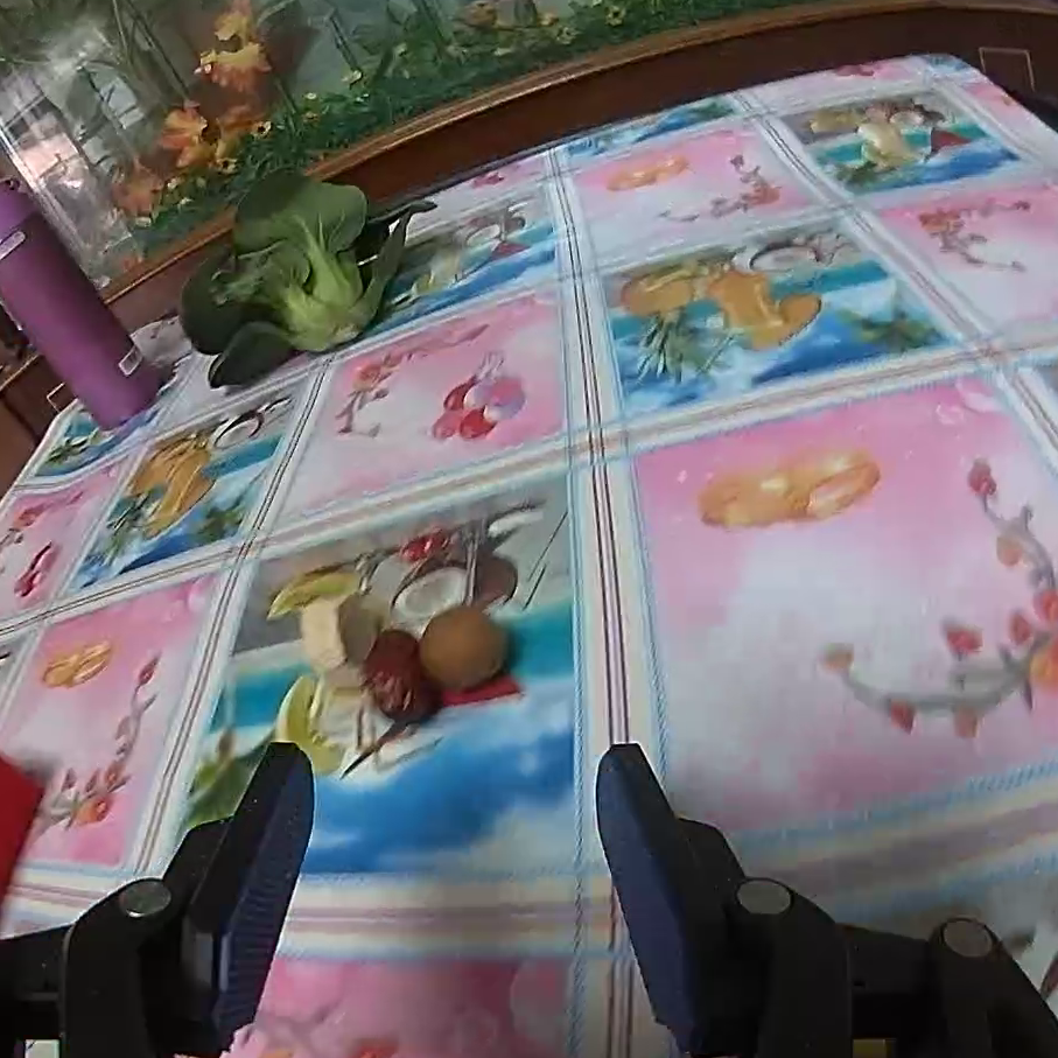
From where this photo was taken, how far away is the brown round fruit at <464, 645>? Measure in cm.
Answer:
About 17.9 cm.
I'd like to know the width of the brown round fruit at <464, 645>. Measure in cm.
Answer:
2.1 cm
